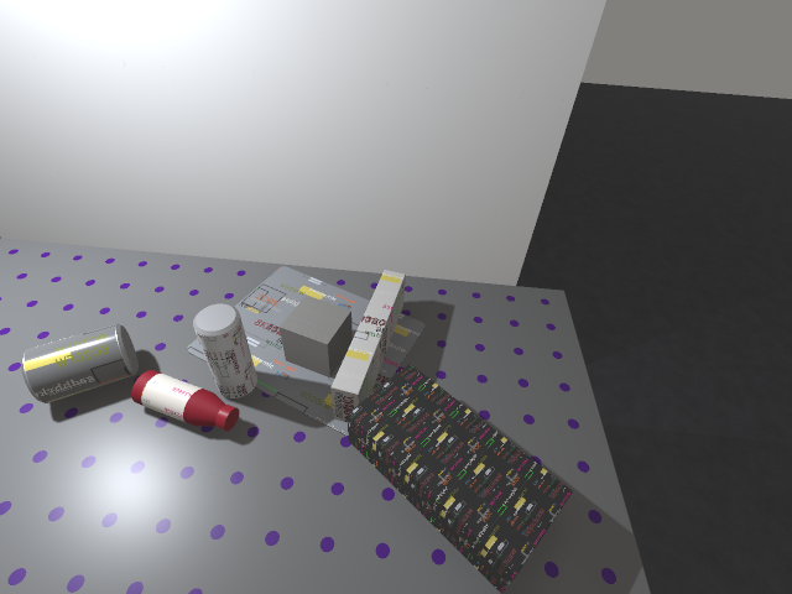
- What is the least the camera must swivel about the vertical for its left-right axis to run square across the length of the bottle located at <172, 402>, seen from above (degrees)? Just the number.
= 73
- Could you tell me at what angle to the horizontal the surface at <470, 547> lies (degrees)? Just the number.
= 90
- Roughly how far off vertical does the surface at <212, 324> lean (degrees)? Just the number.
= 89
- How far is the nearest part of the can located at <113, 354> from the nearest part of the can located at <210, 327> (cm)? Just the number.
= 10.7
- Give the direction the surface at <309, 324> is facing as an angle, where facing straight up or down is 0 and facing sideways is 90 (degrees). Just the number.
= 0
